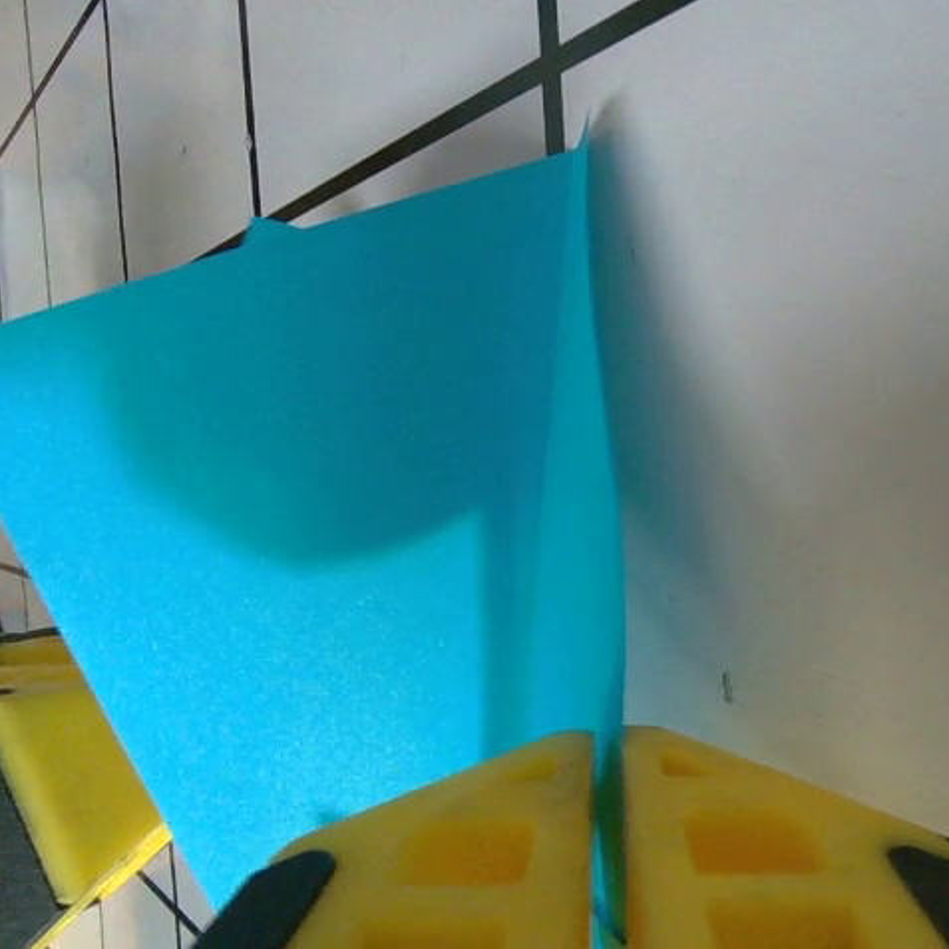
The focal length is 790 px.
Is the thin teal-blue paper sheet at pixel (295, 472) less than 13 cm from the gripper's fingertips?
Yes.
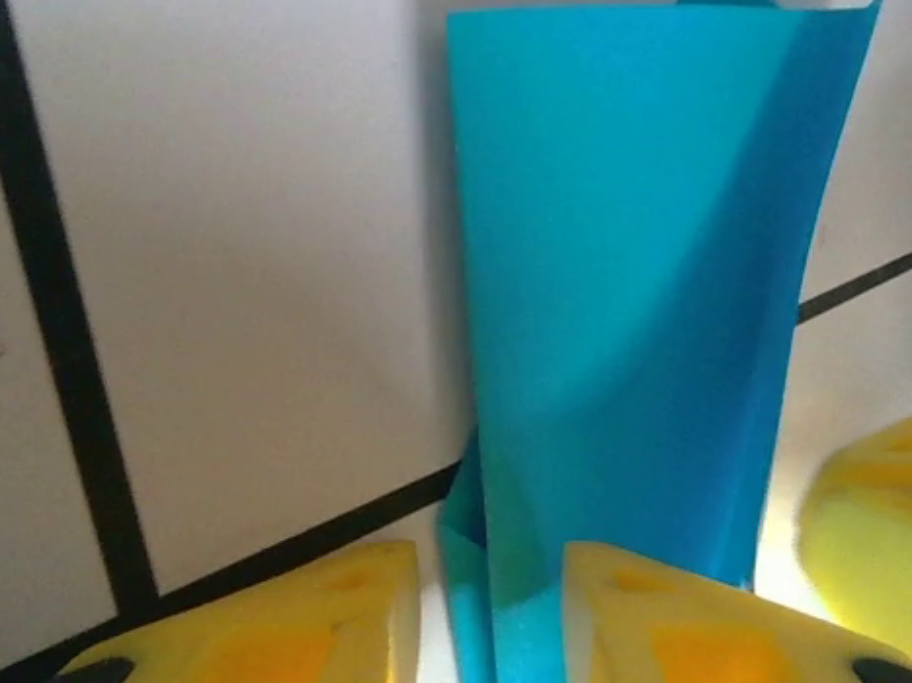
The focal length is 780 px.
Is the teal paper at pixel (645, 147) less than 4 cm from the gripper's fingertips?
No.
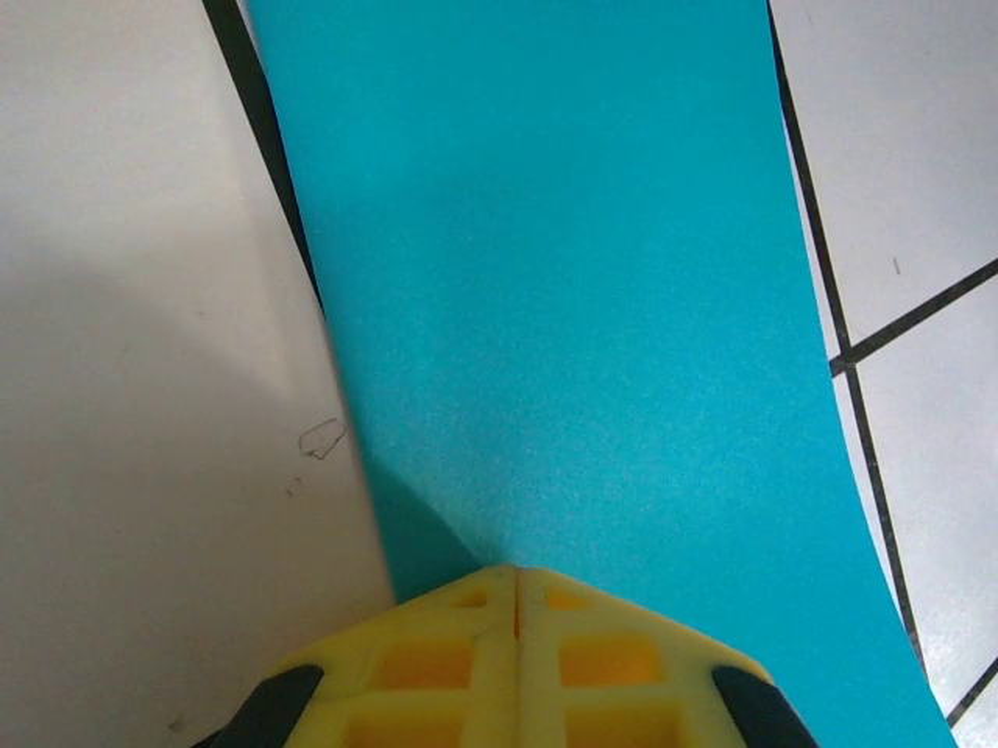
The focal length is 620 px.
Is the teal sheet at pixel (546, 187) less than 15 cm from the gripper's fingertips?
Yes.
